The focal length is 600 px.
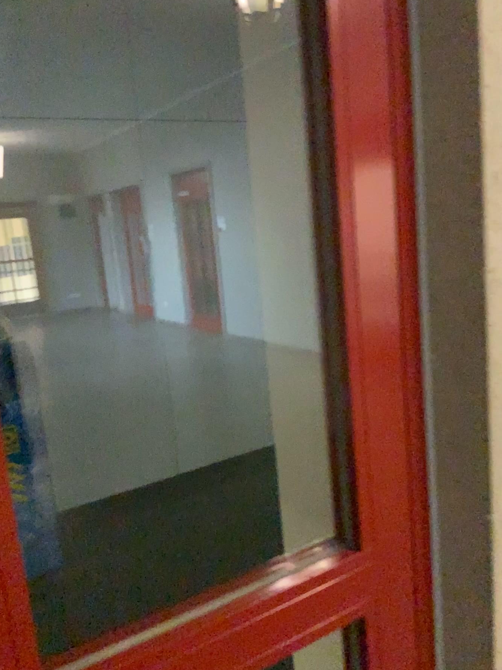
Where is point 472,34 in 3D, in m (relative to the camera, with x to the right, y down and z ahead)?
(0.27, -0.36, 0.71)

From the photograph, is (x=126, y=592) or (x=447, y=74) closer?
(x=447, y=74)

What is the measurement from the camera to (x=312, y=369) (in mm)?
1313

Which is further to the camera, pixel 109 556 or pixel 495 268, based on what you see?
pixel 109 556

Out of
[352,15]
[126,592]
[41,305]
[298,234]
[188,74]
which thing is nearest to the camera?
[352,15]

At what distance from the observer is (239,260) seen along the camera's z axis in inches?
147

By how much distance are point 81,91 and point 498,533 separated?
3026 mm

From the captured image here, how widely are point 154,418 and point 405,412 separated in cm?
290

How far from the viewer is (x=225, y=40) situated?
3.53m

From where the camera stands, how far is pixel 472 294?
29.8 inches

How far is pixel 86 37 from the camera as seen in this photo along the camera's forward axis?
3.11 m

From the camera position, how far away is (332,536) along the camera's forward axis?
892 millimetres

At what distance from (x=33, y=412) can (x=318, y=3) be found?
2.41m

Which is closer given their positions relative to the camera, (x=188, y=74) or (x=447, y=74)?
(x=447, y=74)

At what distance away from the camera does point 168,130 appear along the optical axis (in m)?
3.40

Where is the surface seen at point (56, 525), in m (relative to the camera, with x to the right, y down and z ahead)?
(-0.94, 0.91, 2.93)

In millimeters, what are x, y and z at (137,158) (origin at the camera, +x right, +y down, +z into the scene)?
(-629, -978, 3324)

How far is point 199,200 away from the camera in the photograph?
3542 mm

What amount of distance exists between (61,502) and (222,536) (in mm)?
892

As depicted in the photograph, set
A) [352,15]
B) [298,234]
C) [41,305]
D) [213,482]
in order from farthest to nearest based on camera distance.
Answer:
[213,482] > [41,305] > [298,234] > [352,15]

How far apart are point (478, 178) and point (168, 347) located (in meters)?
2.93

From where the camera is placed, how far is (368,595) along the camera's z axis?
812mm

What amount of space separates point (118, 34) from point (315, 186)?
293 centimetres
